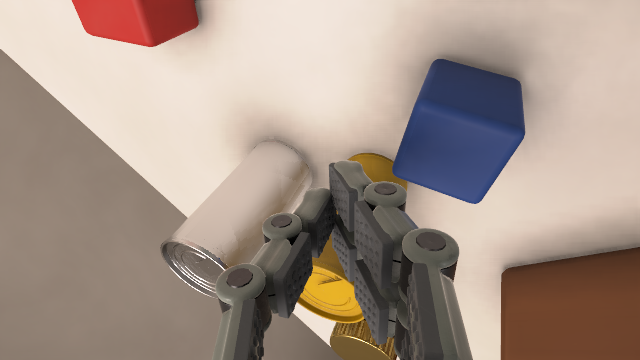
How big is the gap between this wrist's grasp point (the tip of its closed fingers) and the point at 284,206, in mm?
116

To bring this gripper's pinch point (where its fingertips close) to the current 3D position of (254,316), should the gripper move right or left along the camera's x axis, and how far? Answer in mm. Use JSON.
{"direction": "left", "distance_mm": 24}

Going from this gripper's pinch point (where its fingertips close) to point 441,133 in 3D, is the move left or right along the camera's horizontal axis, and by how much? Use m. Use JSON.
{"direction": "right", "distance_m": 0.051}

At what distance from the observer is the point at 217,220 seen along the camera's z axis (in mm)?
217

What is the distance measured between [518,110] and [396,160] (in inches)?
2.40

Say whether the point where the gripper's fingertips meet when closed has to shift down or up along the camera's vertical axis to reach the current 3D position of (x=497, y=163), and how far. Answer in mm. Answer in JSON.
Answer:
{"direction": "up", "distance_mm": 22}

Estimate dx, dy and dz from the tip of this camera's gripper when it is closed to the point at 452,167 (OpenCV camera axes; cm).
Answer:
(6.0, -2.1, 2.0)

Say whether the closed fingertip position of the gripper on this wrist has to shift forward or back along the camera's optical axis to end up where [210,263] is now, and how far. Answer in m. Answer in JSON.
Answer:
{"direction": "forward", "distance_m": 0.063}

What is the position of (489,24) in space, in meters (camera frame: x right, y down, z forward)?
(0.089, -0.081, 0.173)

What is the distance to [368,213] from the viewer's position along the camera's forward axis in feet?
0.34

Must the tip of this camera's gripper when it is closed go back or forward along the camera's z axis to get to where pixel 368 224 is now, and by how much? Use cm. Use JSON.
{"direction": "back", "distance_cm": 4.4}

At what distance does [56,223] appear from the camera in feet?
3.10

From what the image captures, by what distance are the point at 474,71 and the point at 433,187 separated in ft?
0.22

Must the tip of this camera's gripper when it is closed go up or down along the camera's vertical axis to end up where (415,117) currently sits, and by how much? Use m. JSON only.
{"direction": "up", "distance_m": 0.044}

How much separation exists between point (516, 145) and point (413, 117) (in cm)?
4.6

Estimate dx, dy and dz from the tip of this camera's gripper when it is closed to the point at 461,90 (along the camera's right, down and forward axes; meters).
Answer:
(0.064, -0.059, 0.017)

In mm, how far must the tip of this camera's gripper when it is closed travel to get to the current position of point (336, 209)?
4

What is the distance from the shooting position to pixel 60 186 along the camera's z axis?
3.223 ft

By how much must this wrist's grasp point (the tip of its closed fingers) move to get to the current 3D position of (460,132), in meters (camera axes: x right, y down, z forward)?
(0.059, -0.037, 0.007)

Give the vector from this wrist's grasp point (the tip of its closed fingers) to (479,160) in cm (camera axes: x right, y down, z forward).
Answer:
(7.0, -2.4, 1.2)
